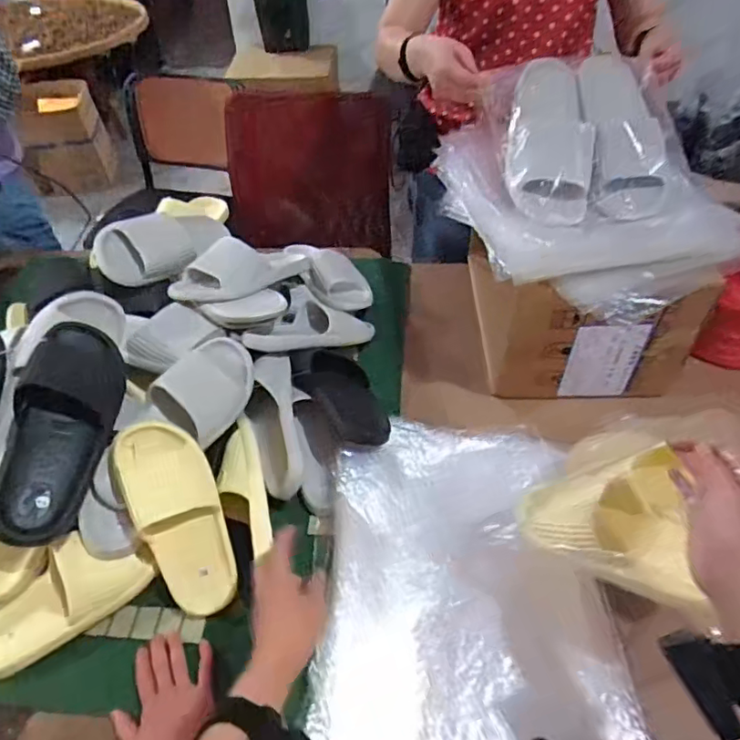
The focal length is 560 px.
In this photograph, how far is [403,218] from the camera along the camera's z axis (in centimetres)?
140.3

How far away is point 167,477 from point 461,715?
42.6 centimetres

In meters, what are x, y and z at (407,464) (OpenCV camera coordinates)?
(0.052, 0.130, 0.774)

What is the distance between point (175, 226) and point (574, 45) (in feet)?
2.496

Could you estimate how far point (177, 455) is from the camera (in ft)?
2.270

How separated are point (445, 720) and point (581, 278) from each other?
0.576 meters

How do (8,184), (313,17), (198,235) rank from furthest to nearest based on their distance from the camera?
(313,17) > (8,184) > (198,235)

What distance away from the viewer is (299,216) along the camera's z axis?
1.525 metres

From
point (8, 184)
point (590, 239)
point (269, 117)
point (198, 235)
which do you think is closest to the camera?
point (590, 239)

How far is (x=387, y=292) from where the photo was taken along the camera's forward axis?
3.379ft

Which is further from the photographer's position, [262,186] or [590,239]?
[262,186]

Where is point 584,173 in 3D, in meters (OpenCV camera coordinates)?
(0.286, -0.262, 0.746)

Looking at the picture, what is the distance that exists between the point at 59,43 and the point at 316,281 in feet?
7.096

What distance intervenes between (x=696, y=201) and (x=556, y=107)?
235 mm

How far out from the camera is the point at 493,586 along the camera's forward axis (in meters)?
0.666

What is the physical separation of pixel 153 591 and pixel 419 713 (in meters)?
0.357

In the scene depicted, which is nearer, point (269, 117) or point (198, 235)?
point (198, 235)

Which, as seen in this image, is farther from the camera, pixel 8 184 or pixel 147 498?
pixel 8 184

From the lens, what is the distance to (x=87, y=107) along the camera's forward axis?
2.255 m

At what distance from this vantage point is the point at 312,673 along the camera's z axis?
63.0cm

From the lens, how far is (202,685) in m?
0.635

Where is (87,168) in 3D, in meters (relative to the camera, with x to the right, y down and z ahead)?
(-1.162, -0.831, 2.307)

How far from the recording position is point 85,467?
0.657m
